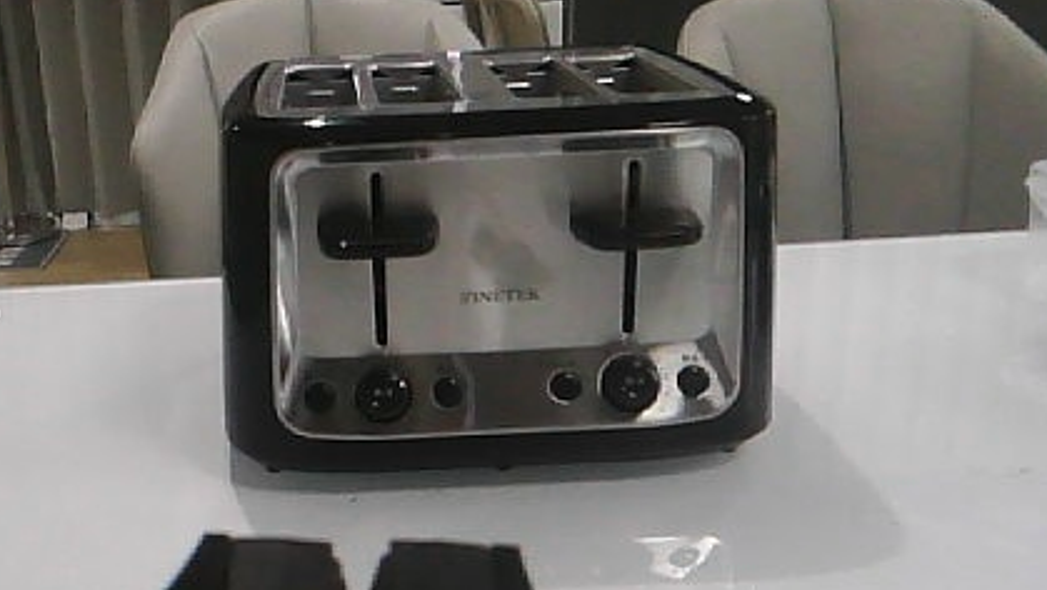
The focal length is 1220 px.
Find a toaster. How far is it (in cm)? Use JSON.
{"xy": [496, 256], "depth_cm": 56.0}
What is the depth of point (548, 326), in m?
0.573
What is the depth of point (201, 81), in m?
1.546
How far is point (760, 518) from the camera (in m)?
0.549
